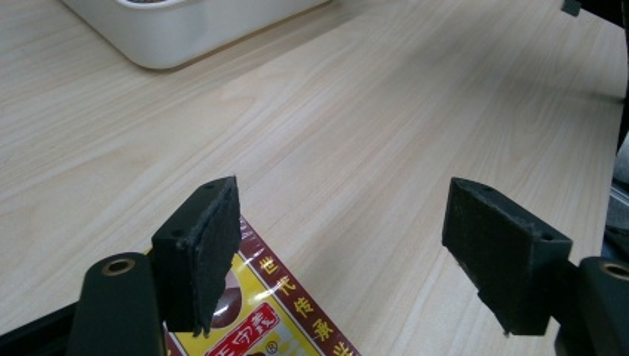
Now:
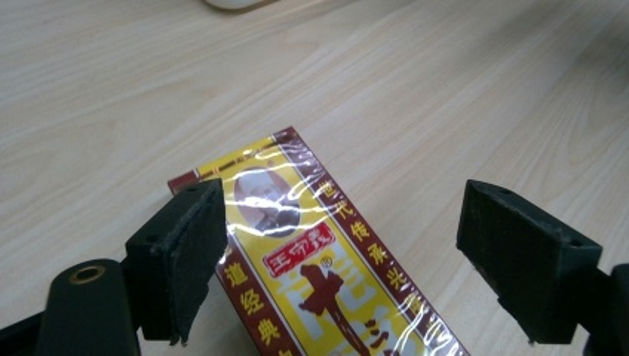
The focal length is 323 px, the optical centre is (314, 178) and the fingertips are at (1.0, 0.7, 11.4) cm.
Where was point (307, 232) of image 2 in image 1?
[249, 317]
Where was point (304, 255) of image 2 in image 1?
[249, 344]
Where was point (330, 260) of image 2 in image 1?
[275, 344]
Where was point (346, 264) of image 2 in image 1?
[292, 347]
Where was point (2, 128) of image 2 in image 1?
out of view
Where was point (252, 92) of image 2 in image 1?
[189, 157]
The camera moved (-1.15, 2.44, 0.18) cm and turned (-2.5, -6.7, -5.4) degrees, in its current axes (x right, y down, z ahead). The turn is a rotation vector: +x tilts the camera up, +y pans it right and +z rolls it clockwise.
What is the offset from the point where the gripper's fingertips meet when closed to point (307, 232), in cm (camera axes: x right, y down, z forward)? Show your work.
Match in image 1: (249, 317)
Lens distortion: small
Without the rotation = (249, 317) rotated by (2.5, 6.7, 5.4) degrees = (277, 294)
Parallax in y = 294 - 232 = 62 px
Pixels from centre = 294 - 178 = 116 px
Depth = (focal length * move down - pixels from centre * move ahead) / parallax = (323 * 2.44 - 116 * 0.18) / 62 = (788.12 - 20.88) / 62 = 767.24 / 62 = 12.4 cm
Right of the camera = (x - centre x) * depth / focal length = (307 - 314) * 12.4 / 323 = -0.3 cm
Down from the camera = (y - centre y) * depth / focal length = (232 - 178) * 12.4 / 323 = 2.1 cm
From the fingertips = (right, down, depth) - fingertips = (-0.3, 2.1, 12.4) - (1.0, 0.7, 11.4) = (-1.3, 1.4, 1.0) cm
Between the fingers? maybe
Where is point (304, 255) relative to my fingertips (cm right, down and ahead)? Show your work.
Match in image 1: (249, 344)
Lens distortion: small
Without the rotation = (249, 344) rotated by (2.5, 6.7, 5.4) degrees = (274, 319)
Parallax in y = 319 - 255 = 64 px
Pixels from centre = 319 - 178 = 141 px
Depth = (focal length * move down - pixels from centre * move ahead) / parallax = (323 * 2.44 - 141 * 0.18) / 64 = (788.12 - 25.38) / 64 = 762.74 / 64 = 11.9 cm
Right of the camera = (x - centre x) * depth / focal length = (304 - 314) * 11.9 / 323 = -0.4 cm
Down from the camera = (y - centre y) * depth / focal length = (255 - 178) * 11.9 / 323 = 2.8 cm
From the fingertips = (right, down, depth) - fingertips = (-0.4, 2.8, 11.9) - (1.0, 0.7, 11.4) = (-1.4, 2.1, 0.5) cm
Between the fingers? no
